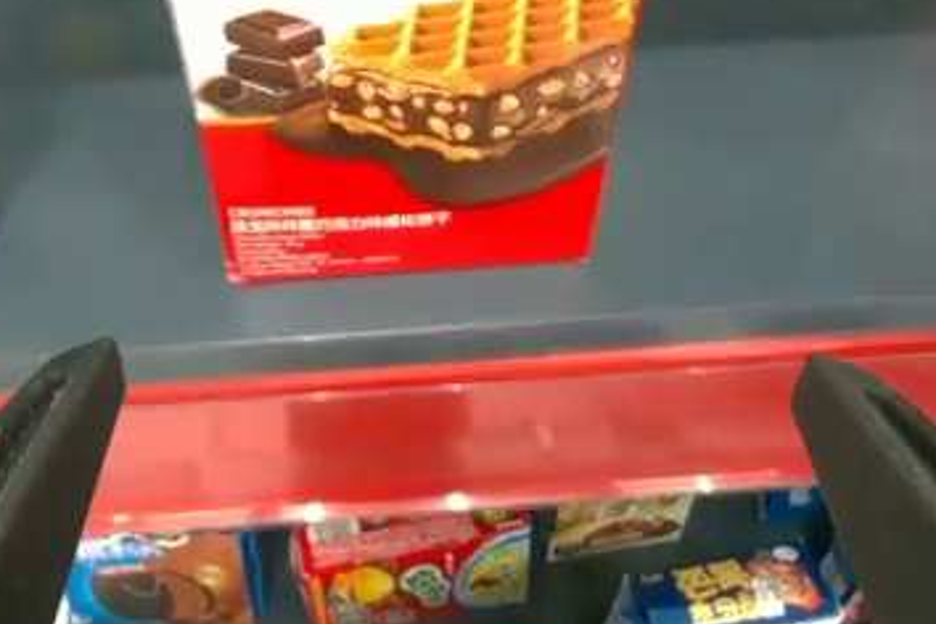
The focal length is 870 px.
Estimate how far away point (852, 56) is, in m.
0.290
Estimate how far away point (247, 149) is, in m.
0.193
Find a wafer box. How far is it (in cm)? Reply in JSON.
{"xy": [408, 62], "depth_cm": 17.9}
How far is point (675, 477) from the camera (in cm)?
22.4
